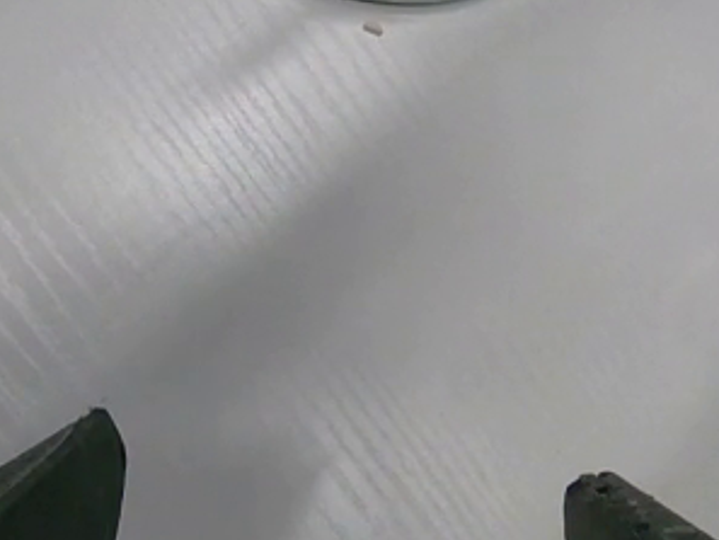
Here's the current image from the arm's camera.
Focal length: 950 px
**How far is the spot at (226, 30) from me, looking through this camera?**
about 20.2 centimeters

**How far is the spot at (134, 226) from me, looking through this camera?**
about 18.9 centimeters

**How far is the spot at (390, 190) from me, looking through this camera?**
about 21.1 centimeters

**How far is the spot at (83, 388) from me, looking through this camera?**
about 18.0 centimeters

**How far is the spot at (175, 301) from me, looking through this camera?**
about 18.9 centimeters

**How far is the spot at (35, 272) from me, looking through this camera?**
about 18.0 centimeters

